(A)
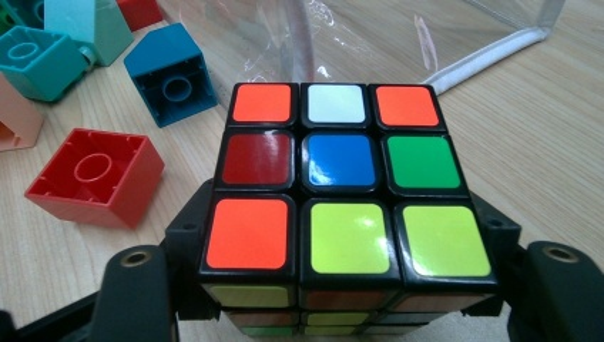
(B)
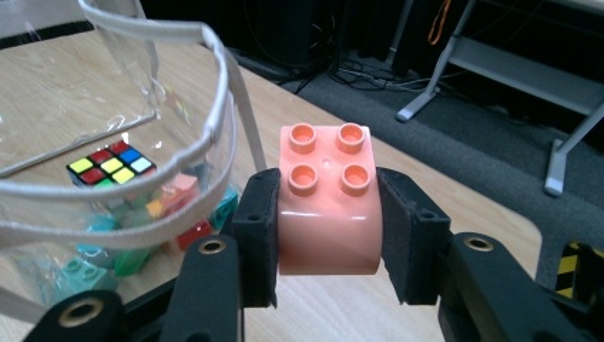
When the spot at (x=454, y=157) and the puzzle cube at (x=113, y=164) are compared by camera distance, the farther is the spot at (x=454, y=157).
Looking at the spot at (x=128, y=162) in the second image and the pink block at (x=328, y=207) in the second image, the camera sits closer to the pink block at (x=328, y=207) in the second image.
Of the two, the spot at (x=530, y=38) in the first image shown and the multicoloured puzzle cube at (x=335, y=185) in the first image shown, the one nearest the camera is the multicoloured puzzle cube at (x=335, y=185) in the first image shown.
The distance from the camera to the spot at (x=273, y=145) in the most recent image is 43 centimetres.
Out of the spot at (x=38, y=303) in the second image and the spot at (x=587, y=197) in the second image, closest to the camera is the spot at (x=38, y=303) in the second image.
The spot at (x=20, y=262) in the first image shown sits 12 centimetres from the camera.
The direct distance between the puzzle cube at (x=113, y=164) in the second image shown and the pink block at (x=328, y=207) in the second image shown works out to 28 centimetres.
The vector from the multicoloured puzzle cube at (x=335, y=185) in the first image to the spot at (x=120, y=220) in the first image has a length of 8 centimetres.
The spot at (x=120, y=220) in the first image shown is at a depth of 11 centimetres.
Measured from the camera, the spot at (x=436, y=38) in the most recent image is 135 centimetres away.
